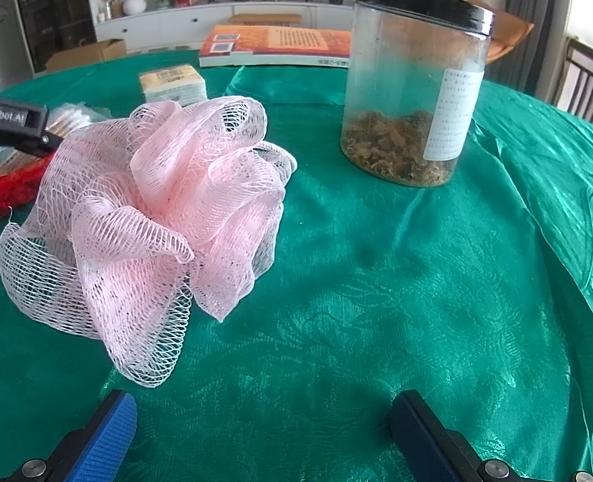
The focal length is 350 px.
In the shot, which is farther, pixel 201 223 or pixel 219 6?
pixel 219 6

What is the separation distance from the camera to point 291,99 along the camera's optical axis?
30.4 cm

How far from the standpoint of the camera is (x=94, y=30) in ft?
7.43

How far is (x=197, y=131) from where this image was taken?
111 mm

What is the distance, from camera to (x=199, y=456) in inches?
3.75

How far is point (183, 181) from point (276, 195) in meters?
0.03

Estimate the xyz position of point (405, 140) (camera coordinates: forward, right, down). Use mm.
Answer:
(197, 64, -60)

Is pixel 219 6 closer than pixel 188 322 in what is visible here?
No

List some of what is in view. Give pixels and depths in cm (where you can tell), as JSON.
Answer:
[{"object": "pink mesh bath pouf", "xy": [156, 218]}, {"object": "green tablecloth", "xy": [379, 321], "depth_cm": 13.8}]

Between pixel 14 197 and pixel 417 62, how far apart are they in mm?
253

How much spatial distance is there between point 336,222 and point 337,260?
27mm

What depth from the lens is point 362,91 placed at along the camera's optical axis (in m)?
0.20

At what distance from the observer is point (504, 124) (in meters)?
0.33

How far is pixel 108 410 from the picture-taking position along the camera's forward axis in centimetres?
8.5

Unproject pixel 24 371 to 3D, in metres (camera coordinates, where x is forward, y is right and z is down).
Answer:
(0.109, -0.113, 0.050)

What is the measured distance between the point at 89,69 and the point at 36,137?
0.39 metres

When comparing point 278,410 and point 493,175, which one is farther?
point 493,175

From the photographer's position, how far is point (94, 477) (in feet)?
0.21
